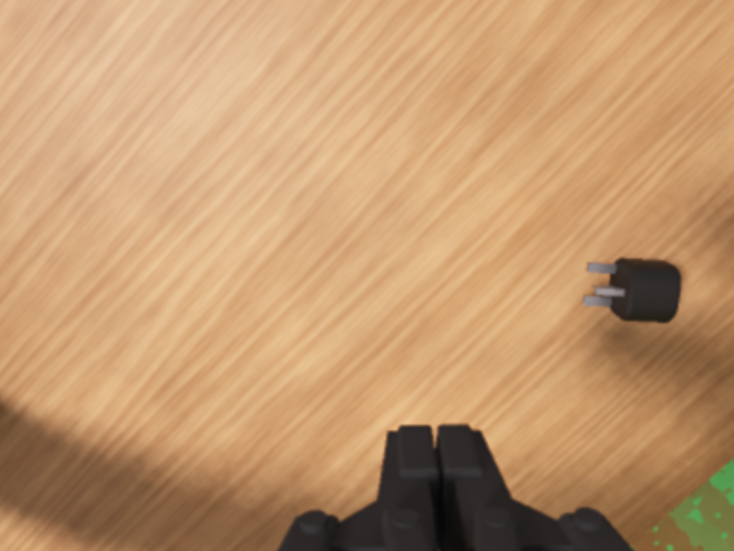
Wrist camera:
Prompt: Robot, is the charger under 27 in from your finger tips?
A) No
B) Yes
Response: B) Yes

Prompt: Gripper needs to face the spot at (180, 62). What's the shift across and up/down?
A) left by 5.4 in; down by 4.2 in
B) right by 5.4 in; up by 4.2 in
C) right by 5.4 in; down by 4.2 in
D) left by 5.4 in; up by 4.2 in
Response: D) left by 5.4 in; up by 4.2 in

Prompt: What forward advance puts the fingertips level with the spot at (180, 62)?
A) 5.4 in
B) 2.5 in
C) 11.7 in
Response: C) 11.7 in

